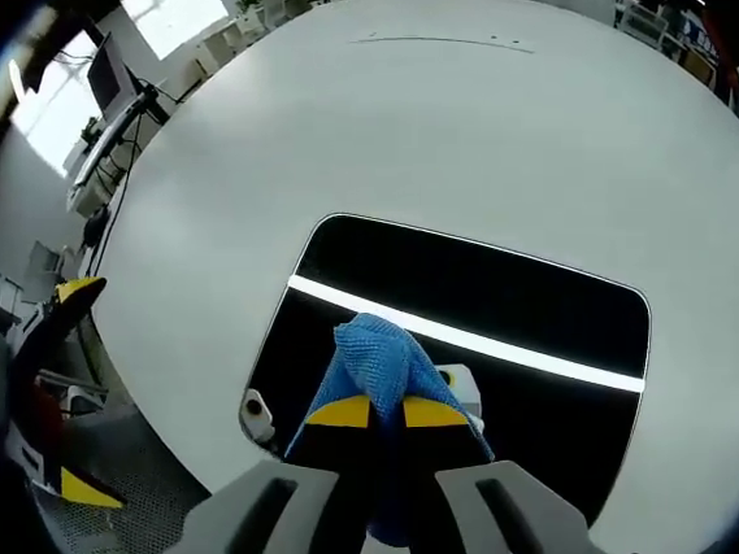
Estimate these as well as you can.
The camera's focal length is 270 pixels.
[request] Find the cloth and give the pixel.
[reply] [382, 356]
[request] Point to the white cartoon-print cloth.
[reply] White cartoon-print cloth not found.
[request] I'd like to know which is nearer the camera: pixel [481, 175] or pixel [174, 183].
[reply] Pixel [481, 175].
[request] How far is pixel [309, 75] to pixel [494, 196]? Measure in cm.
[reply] Approximately 31.8 centimetres.
